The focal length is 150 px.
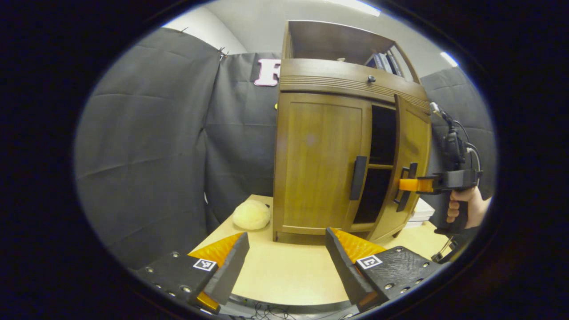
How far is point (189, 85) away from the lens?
684 millimetres

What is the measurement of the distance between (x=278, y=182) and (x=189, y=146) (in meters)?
0.731

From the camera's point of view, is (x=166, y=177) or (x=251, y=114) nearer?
(x=166, y=177)

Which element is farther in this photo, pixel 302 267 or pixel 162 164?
pixel 162 164

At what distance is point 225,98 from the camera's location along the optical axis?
3.157 ft

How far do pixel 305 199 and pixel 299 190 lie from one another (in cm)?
4.1

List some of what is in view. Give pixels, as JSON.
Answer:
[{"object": "table", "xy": [284, 275]}]

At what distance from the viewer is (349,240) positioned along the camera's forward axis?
10.7 centimetres

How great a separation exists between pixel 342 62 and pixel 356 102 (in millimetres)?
175

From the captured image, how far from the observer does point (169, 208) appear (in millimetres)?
605

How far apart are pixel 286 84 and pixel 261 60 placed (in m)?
0.940

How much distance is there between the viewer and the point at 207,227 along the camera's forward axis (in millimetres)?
957

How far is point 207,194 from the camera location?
1.046 metres

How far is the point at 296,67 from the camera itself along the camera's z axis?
1.204 ft

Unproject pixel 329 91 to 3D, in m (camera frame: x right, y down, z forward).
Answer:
(0.141, -0.244, 0.374)

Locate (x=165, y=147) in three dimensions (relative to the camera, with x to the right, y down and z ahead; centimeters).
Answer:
(-68.4, -8.9, 60.5)

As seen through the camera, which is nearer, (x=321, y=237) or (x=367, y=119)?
(x=367, y=119)

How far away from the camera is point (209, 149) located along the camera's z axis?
99.5cm
